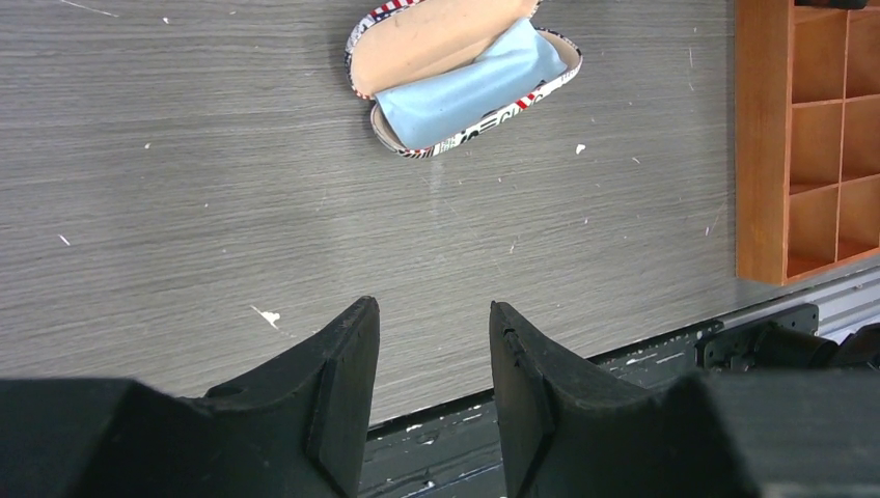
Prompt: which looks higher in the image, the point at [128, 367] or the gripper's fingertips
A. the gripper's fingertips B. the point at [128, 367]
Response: A

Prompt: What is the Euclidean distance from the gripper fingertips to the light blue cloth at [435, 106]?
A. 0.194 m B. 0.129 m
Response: A

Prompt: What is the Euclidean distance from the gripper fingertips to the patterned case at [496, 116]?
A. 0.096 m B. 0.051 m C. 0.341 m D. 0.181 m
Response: D

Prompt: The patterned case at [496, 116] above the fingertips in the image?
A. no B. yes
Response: B

